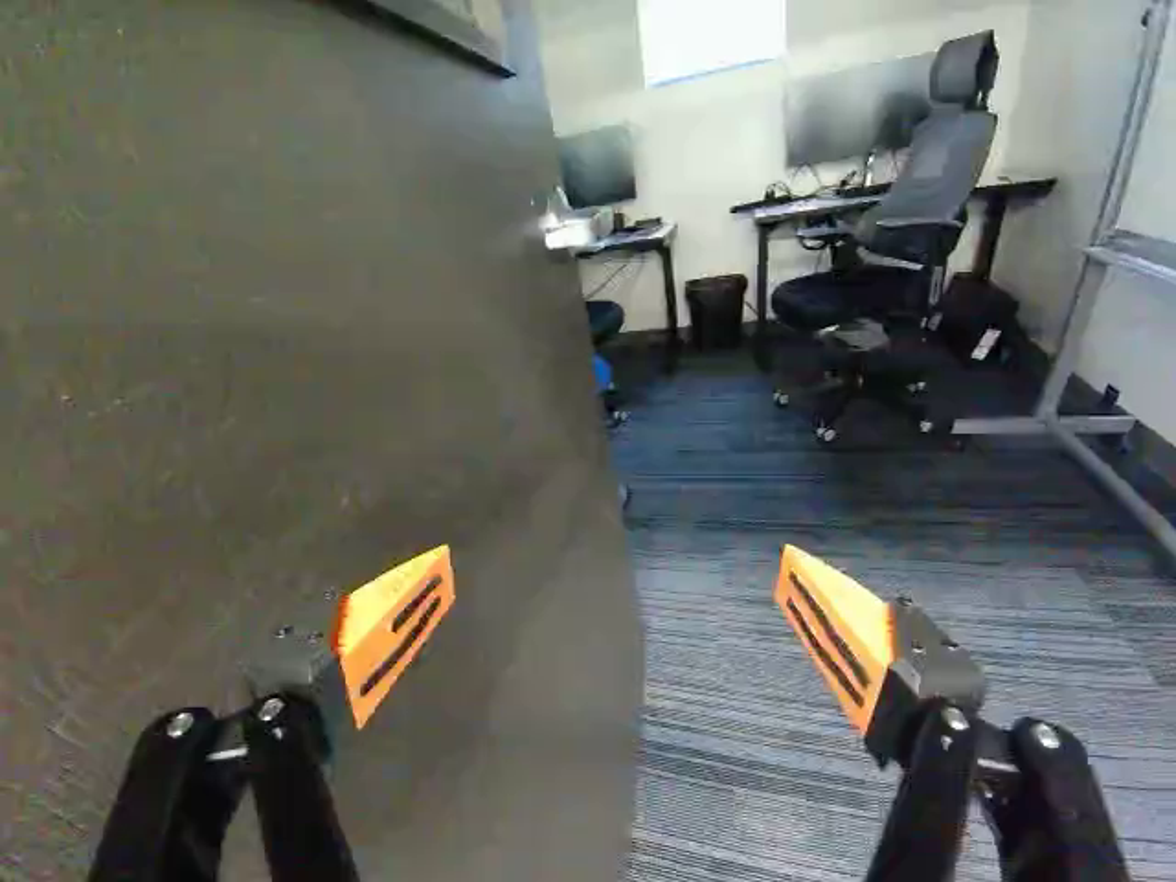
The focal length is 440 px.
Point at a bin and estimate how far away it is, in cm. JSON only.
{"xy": [715, 307], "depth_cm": 265.5}
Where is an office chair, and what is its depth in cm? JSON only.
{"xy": [901, 203], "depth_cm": 156.5}
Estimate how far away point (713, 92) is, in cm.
226.9
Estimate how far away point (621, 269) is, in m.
2.905
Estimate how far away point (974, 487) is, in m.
1.417
